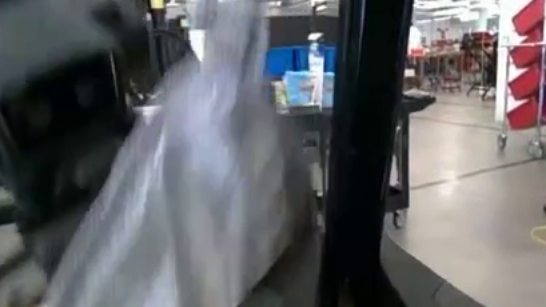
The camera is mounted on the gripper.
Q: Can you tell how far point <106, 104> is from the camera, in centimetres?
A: 17.0 cm
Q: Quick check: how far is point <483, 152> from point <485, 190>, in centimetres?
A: 108.9 cm
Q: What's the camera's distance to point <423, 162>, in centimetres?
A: 393.9 cm
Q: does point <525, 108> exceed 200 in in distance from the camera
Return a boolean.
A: false
